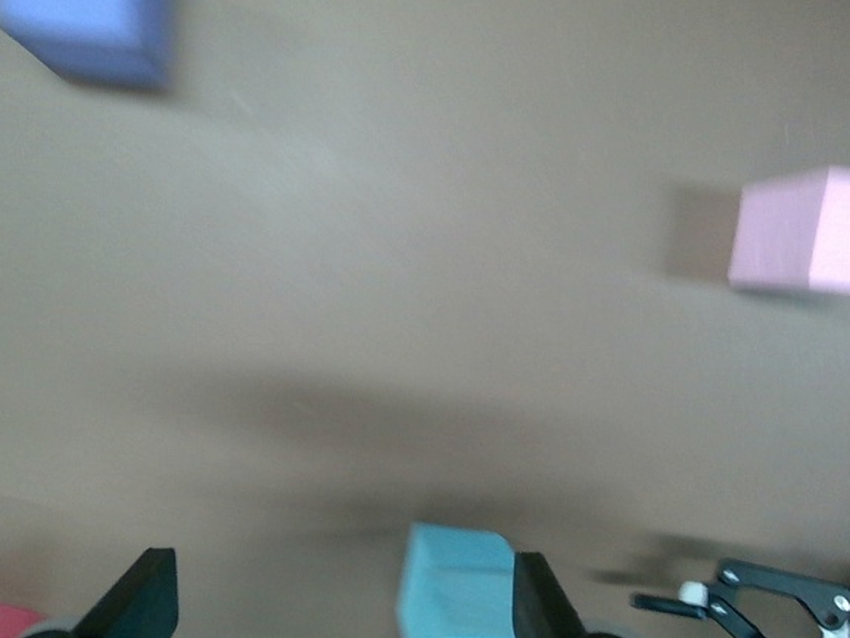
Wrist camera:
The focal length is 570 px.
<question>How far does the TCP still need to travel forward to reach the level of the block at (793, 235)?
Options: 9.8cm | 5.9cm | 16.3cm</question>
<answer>16.3cm</answer>
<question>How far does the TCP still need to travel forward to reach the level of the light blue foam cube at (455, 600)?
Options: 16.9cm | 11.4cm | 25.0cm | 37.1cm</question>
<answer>11.4cm</answer>
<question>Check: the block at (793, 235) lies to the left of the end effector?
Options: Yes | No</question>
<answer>No</answer>
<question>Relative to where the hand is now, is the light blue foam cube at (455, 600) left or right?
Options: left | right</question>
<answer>right</answer>
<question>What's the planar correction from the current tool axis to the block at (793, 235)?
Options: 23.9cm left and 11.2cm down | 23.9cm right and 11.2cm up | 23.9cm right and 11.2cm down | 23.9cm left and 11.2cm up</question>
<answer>23.9cm right and 11.2cm up</answer>
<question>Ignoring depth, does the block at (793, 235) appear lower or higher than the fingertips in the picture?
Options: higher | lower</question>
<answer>higher</answer>
